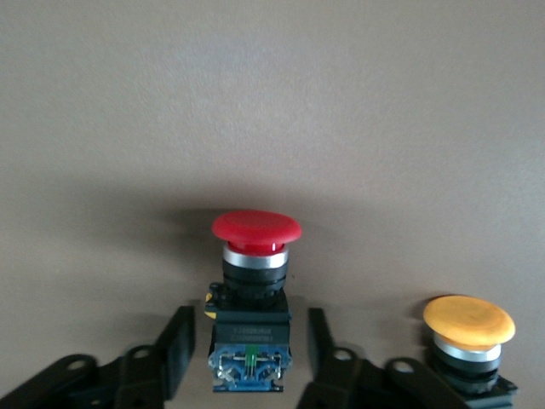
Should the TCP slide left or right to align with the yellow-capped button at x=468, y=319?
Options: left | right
right
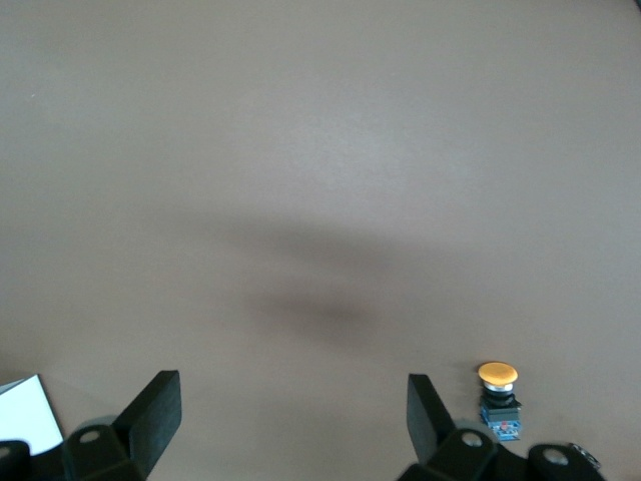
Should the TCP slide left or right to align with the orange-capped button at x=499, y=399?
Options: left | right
right
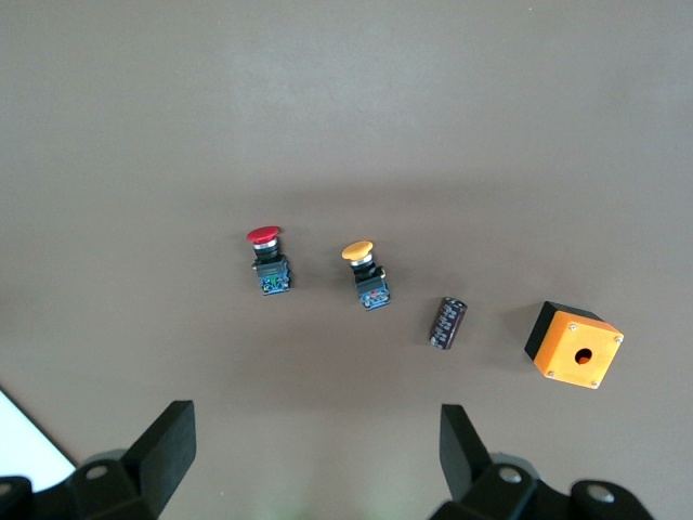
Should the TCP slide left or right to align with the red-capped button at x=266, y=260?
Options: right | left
left
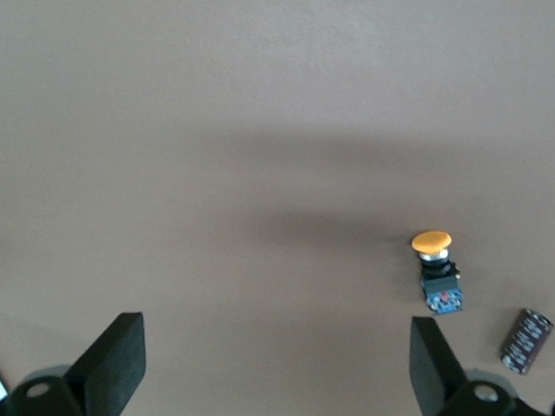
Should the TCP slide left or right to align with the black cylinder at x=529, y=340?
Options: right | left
right
